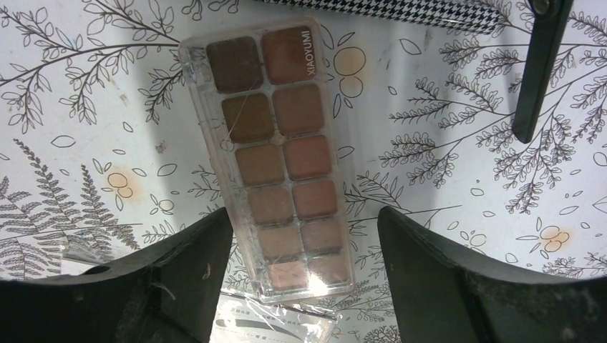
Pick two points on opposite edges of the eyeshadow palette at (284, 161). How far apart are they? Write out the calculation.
Real size ≈ 5.2 cm
Edges: (216, 174), (335, 153)
Apparent size = √((335 − 216)² + (174 − 153)²) = 121 px
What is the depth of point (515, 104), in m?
0.13
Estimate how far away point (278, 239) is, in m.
0.15
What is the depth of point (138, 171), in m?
0.14
